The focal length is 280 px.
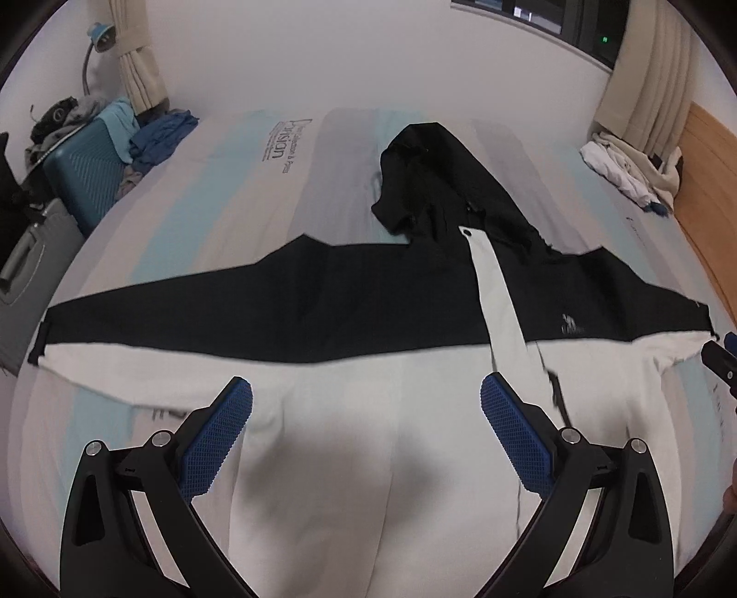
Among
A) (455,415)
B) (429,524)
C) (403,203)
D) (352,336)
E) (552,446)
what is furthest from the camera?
(403,203)

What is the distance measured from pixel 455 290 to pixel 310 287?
0.18m

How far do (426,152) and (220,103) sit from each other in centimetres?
73.9

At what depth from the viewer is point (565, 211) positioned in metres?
0.51

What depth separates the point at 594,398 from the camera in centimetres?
24.5

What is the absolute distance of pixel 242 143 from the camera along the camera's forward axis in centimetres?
59.7

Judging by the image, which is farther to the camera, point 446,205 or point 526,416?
point 446,205

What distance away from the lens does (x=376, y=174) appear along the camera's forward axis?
52.5cm

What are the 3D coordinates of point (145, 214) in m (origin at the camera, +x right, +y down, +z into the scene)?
(-0.487, -0.198, 0.466)

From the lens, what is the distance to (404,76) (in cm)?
64.4

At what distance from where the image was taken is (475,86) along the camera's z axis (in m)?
0.64

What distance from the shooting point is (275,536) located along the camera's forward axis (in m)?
0.18

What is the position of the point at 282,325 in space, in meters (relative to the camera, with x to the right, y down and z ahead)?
(-0.095, 0.025, 0.314)

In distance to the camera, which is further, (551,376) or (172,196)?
(172,196)

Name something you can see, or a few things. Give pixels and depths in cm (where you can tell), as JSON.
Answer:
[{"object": "teal suitcase", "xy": [88, 175]}, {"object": "bed", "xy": [207, 221], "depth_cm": 44.5}, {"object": "jacket", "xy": [369, 437], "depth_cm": 24.1}]

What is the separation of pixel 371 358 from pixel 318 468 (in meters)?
0.12

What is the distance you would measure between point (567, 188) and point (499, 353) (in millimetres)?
579

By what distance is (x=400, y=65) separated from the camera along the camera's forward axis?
613 millimetres
